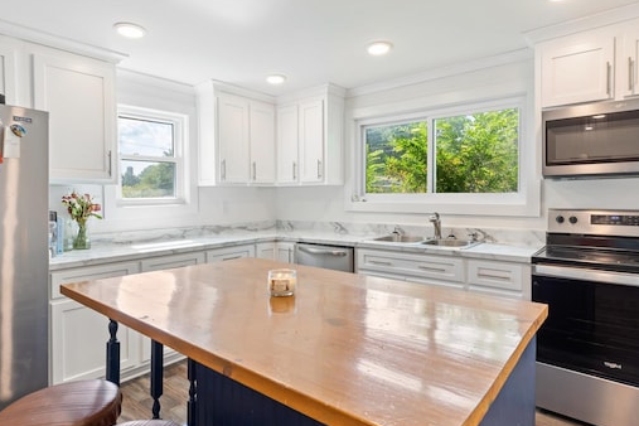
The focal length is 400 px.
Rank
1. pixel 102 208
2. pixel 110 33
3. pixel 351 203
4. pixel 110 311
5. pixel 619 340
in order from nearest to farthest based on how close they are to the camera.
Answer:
1. pixel 110 311
2. pixel 619 340
3. pixel 110 33
4. pixel 102 208
5. pixel 351 203

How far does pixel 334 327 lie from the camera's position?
1.11m

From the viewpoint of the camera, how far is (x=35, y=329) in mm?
2140

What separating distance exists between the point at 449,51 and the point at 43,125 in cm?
264

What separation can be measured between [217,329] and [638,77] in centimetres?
259

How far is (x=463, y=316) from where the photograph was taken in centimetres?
120

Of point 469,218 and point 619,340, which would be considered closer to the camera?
point 619,340

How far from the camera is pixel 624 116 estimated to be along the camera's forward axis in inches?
90.2

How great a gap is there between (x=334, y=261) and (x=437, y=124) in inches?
59.8

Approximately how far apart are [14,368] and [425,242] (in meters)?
2.80

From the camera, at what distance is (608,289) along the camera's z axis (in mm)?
2130

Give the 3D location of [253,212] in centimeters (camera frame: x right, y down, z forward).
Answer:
(-72, 0, 443)

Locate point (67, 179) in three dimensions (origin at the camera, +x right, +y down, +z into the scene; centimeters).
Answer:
(-168, -22, 269)

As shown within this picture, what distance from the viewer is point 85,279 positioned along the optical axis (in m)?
2.47

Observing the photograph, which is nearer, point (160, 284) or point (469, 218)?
point (160, 284)

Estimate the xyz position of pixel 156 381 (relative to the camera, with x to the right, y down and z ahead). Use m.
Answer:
(-0.72, 0.75, 1.76)

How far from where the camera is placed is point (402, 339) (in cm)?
102

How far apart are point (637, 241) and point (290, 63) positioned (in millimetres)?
2636

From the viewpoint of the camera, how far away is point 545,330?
2.33 metres

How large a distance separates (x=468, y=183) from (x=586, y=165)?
42.7 inches

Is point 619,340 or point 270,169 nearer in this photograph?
point 619,340

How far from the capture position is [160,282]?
165cm

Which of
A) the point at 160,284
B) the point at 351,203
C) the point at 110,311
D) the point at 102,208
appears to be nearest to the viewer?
the point at 110,311
